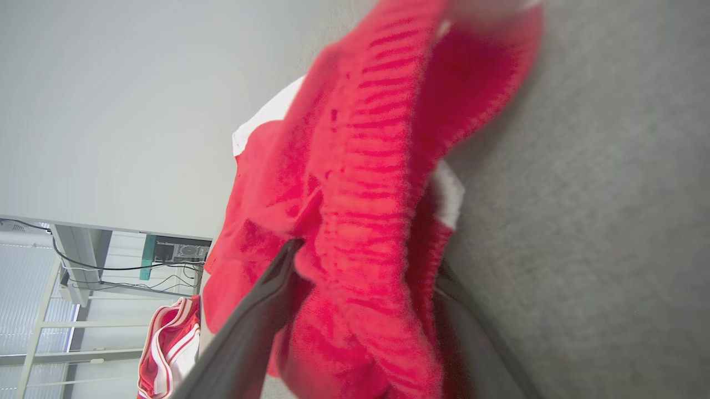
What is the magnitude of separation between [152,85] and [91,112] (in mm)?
152

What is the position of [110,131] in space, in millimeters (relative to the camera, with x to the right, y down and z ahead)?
(-531, -198, 574)

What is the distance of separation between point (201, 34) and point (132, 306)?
2.305 m

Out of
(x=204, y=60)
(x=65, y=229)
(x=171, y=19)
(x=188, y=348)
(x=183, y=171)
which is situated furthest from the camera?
(x=65, y=229)

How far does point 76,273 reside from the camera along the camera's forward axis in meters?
1.086

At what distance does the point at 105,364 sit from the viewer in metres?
1.781

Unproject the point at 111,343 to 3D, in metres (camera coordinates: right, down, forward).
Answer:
(-1.706, 0.855, 1.844)

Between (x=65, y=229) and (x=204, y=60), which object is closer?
(x=204, y=60)

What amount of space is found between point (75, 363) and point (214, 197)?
1.915 meters

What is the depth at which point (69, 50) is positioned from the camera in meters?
0.432

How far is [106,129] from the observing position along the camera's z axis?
0.570 meters

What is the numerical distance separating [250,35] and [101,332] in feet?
7.757

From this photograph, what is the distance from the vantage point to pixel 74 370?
1.666m

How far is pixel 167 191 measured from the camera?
0.770m

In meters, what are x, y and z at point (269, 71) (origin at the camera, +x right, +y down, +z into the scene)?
(-0.169, -0.296, 0.532)

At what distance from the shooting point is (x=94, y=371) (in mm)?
1732

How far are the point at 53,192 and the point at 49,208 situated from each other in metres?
0.087

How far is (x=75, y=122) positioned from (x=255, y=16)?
446 millimetres

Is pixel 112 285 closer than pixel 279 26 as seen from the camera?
No

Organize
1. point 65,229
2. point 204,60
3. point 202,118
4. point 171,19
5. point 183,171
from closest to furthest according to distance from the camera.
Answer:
point 171,19 → point 204,60 → point 202,118 → point 183,171 → point 65,229

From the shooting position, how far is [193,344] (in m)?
0.378

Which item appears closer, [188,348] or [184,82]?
[188,348]

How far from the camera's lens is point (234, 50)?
0.487 metres
